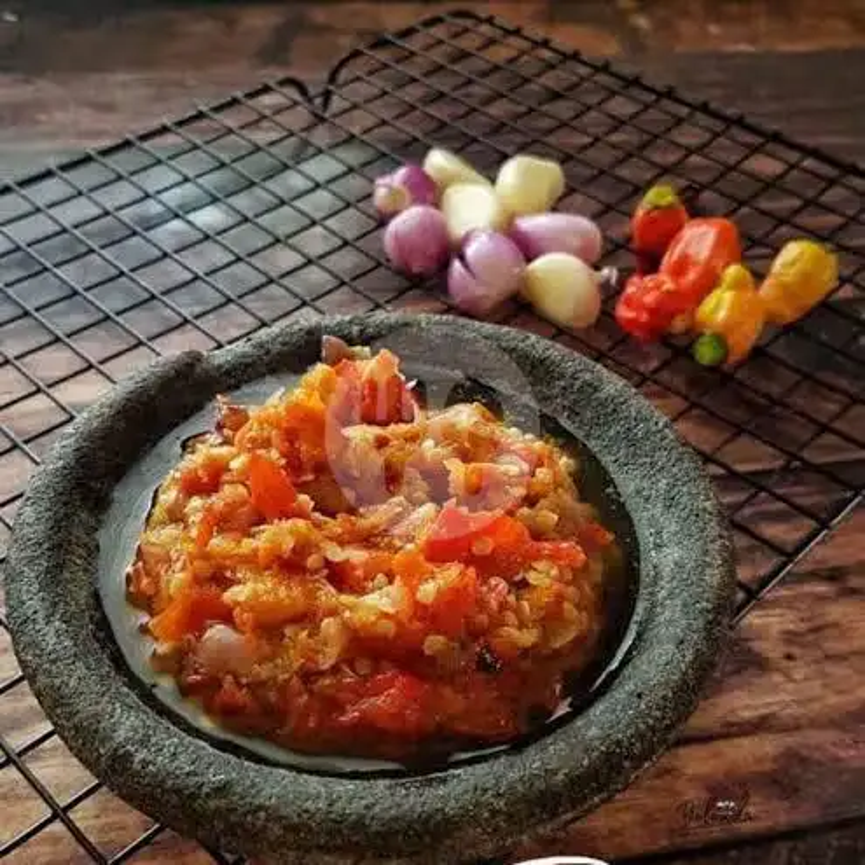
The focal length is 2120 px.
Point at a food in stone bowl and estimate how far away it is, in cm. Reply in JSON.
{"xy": [373, 568], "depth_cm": 54.0}
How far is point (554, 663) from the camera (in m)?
0.545
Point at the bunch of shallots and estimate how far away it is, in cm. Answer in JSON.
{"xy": [493, 235], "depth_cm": 70.6}
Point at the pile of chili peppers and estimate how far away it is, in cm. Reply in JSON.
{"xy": [713, 282], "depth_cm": 69.9}
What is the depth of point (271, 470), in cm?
55.2
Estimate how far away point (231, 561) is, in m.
0.541
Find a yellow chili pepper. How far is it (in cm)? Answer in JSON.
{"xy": [729, 318], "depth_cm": 68.1}
